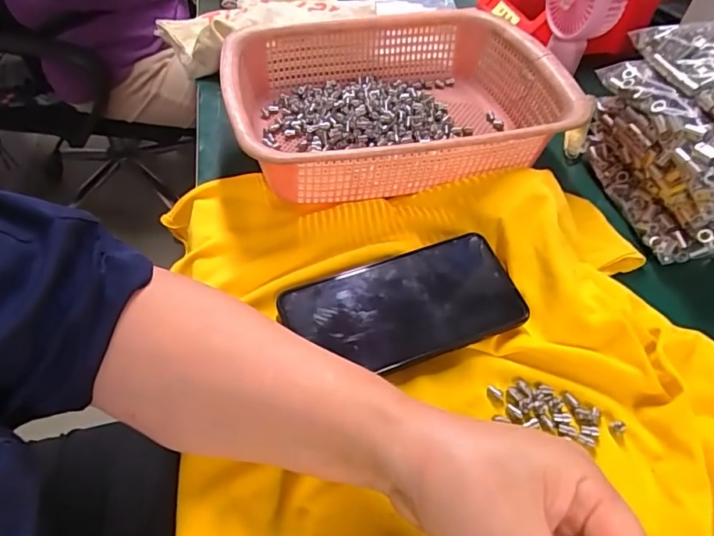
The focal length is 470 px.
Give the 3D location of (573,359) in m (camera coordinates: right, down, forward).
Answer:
(0.142, 0.060, 0.321)

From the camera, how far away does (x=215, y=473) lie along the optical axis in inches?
10.49

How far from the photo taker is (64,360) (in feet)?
0.767

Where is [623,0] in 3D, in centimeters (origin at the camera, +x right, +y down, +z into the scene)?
(23.6, -23.8, 42.5)

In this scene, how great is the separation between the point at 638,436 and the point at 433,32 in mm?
410

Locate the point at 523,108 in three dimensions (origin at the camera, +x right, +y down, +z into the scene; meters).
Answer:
(0.162, -0.156, 0.465)

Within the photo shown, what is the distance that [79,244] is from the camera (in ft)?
0.789

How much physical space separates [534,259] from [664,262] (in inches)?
4.52

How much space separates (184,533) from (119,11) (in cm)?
94.5

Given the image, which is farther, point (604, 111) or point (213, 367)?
point (604, 111)

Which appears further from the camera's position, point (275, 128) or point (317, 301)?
point (275, 128)

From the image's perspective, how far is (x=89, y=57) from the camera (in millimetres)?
863

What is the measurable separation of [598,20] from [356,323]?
14.24 inches

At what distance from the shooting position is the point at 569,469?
0.639ft

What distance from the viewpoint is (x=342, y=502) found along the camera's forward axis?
0.866 feet

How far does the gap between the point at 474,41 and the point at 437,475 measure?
0.449 metres

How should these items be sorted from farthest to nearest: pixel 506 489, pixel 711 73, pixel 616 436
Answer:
pixel 711 73 > pixel 616 436 > pixel 506 489

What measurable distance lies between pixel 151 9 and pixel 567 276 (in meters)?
0.911

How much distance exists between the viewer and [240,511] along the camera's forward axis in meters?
0.257

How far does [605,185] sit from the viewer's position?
0.439m

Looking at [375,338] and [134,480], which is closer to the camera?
[375,338]

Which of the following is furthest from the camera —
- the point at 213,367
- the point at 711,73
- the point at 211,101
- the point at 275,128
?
the point at 211,101

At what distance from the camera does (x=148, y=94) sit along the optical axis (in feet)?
3.177
